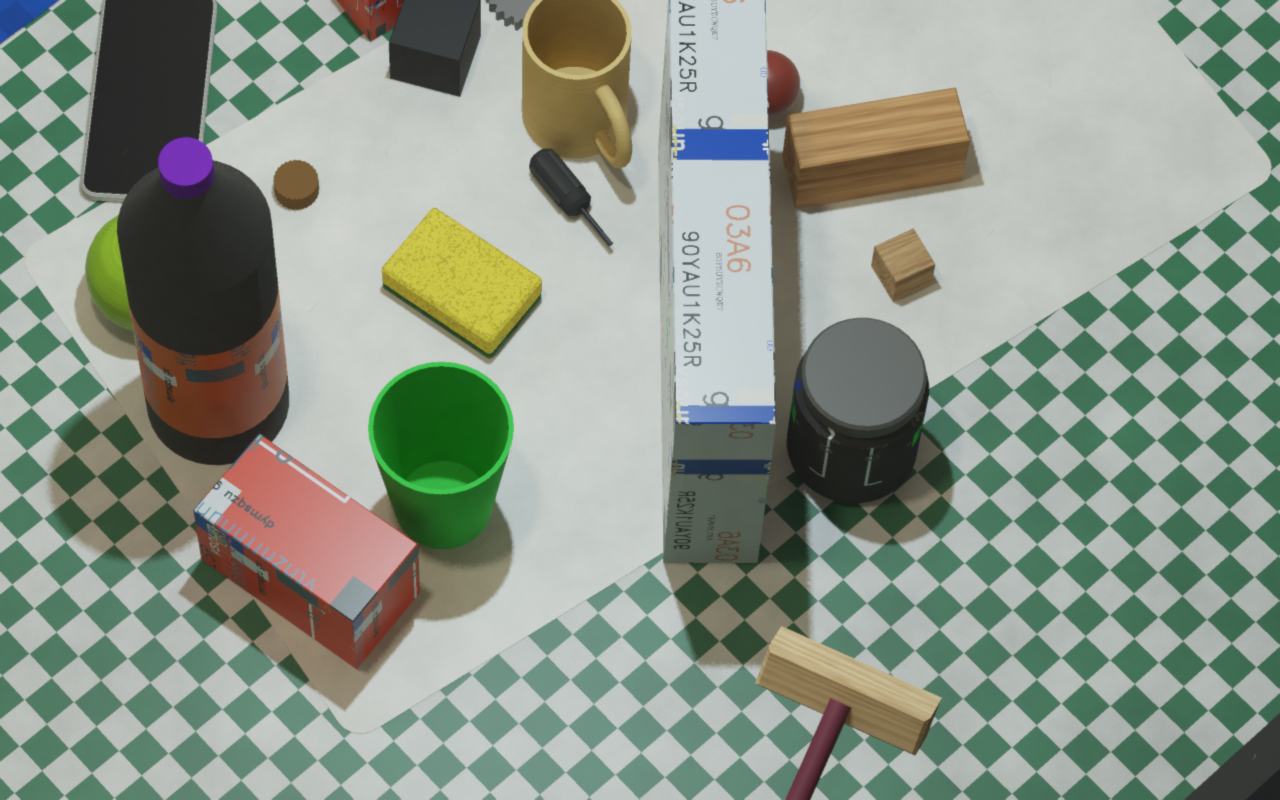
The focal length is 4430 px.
The physical length of the sponge at pixel (461, 282) comes to roughly 0.1 m.
Straight-line distance, the sponge at pixel (461, 282) to the screwdriver at pixel (563, 186): 0.1 m.
